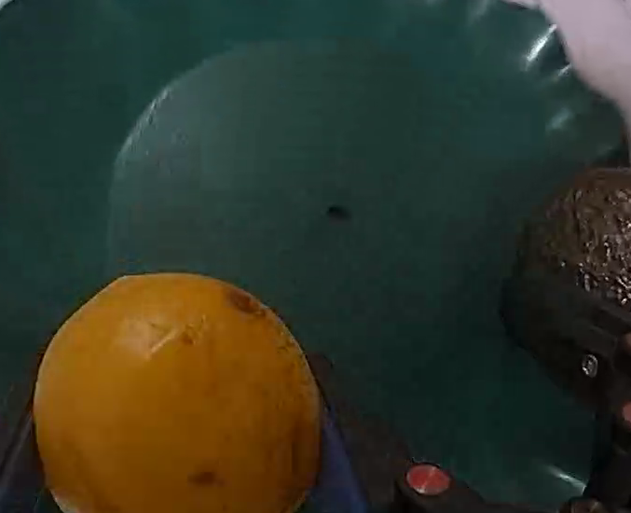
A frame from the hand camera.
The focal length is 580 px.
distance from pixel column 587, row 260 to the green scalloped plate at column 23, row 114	15.5 cm.
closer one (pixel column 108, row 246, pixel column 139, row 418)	Pixel column 139, row 418.
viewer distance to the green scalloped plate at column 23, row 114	14.3 cm.
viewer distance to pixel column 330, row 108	18.4 cm.
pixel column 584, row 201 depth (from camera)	13.6 cm.
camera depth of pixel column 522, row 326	14.7 cm.
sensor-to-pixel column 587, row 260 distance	12.9 cm.
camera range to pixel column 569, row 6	25.7 cm.
